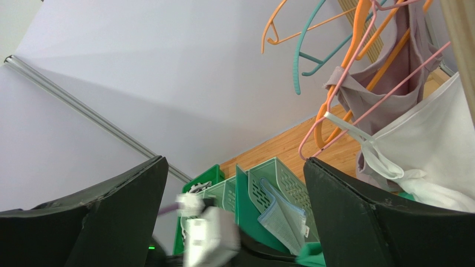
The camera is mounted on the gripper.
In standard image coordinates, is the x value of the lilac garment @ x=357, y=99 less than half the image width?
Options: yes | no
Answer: no
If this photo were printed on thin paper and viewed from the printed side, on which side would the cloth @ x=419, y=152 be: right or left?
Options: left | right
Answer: right
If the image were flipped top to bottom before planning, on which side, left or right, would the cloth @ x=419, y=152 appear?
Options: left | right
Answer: right
